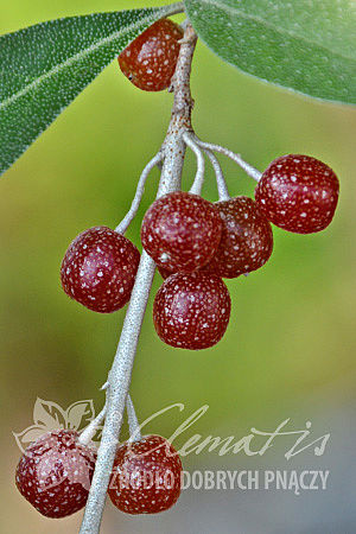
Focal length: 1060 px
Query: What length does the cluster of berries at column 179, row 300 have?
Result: 4.8 cm
